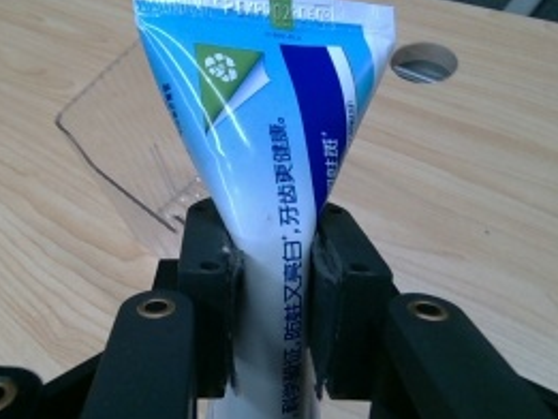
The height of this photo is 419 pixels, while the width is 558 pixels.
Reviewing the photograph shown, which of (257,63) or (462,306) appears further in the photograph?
(462,306)

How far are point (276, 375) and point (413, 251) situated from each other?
0.674 feet

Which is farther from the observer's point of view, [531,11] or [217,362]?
[531,11]

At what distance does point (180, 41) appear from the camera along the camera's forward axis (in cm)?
8.7

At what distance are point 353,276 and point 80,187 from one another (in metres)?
0.300

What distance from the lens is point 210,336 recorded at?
0.257 feet

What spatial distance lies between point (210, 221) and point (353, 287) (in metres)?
0.034

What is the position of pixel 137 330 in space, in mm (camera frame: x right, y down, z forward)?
(-20, 17, 65)

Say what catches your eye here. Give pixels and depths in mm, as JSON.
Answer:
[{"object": "tube", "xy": [276, 178], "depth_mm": 88}]

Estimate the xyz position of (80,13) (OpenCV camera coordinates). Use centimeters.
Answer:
(-20.8, -20.5, 46.9)

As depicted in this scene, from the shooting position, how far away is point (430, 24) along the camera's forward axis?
403mm

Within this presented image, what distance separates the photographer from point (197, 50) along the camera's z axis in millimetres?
87

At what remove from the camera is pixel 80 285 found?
282mm

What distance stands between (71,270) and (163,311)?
247 millimetres

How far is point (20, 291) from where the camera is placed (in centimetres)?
28.2

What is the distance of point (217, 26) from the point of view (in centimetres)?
8.9

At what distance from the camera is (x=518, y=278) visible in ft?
0.877

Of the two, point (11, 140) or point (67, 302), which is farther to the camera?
point (11, 140)
